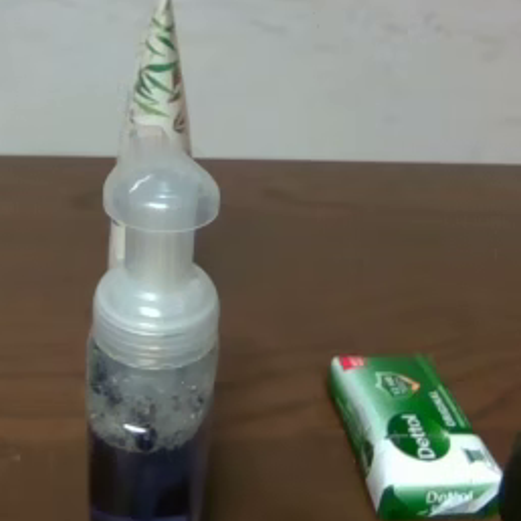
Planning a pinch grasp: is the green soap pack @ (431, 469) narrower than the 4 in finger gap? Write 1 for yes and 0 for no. 1
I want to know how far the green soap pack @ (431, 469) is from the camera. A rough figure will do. Close to 0.28 m.
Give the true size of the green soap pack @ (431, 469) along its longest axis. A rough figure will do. It's about 0.08 m long.
